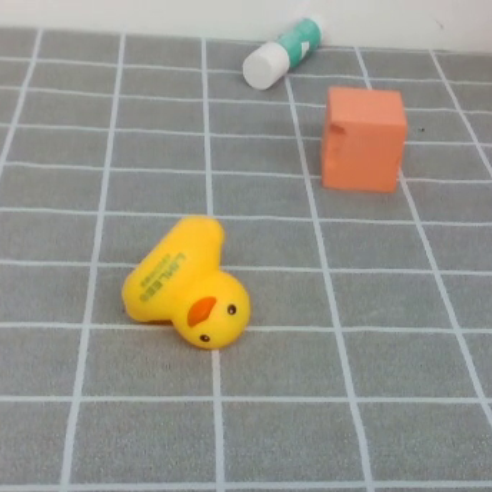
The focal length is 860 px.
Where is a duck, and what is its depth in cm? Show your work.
Location: (188, 288)
Opposite edges: (152, 249), (241, 332)
Apparent size = √((241 − 152)² + (332 − 249)²) = 122 px
Physical size ≈ 4.4 cm
Depth = focal length × physical size / apparent size = 860 × 4.4 / 122 = 31.0 cm
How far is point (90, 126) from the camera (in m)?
0.457
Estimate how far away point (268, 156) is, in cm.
44.9
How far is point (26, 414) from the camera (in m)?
0.297
